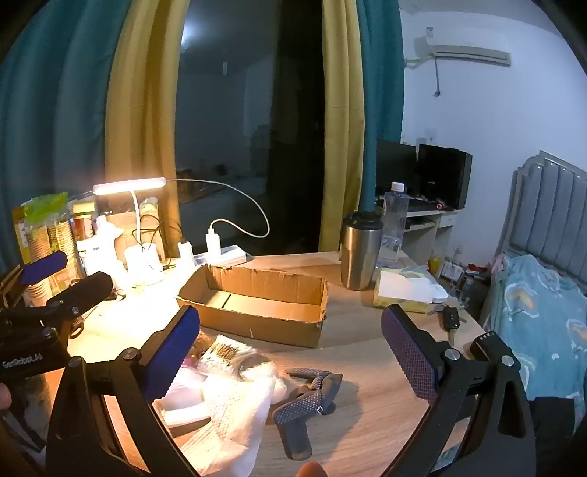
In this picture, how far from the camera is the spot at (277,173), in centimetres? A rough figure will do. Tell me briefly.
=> From where the picture was taken, the spot at (277,173) is about 109 centimetres away.
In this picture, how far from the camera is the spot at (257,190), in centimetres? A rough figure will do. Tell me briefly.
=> From where the picture was taken, the spot at (257,190) is about 107 centimetres away.
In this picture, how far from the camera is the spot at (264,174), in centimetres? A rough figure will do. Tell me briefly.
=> From where the picture was taken, the spot at (264,174) is about 106 centimetres away.
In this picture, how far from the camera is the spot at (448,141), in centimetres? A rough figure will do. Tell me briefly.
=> From where the picture was taken, the spot at (448,141) is about 149 centimetres away.
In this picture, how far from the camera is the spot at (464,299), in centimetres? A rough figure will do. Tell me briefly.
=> From where the picture was taken, the spot at (464,299) is about 148 centimetres away.
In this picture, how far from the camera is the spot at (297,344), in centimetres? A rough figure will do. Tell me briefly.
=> From where the picture was taken, the spot at (297,344) is about 34 centimetres away.
